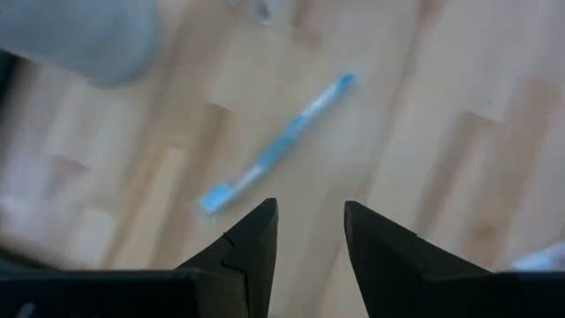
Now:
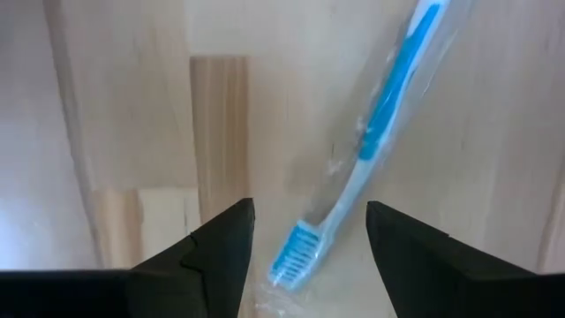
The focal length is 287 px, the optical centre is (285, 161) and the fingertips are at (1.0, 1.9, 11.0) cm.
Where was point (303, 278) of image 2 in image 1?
[217, 206]
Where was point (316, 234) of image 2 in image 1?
[230, 189]
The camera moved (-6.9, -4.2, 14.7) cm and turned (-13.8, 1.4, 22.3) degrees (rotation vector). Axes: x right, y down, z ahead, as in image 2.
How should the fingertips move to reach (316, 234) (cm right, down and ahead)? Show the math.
Match in image 1: (230, 189)
Lens distortion: small
Without the rotation = (230, 189) rotated by (13.8, -1.4, -22.3) degrees = (224, 142)
Shift in x = 224 - 316 = -92 px
Pixels from centre = 224 - 285 = -61 px
Depth = (focal length · move right - pixels from centre · move ahead) / shift = (287 · (-6.9) - (-61) · 14.7) / (-92) = (-1980.3 - (-896.7)) / (-92) = -1083.6 / (-92) = 11.8 cm
Right of the camera = (x - centre x) · depth / focal length = (316 - 285) · 11.8 / 287 = 1.3 cm
Down from the camera = (y - centre y) · depth / focal length = (234 - 161) · 11.8 / 287 = 3.0 cm
From the fingertips = (right, down, depth) - fingertips = (1.3, 3.0, 11.8) - (1.0, 1.9, 11.0) = (0.3, 1.1, 0.8) cm
Between the fingers? maybe
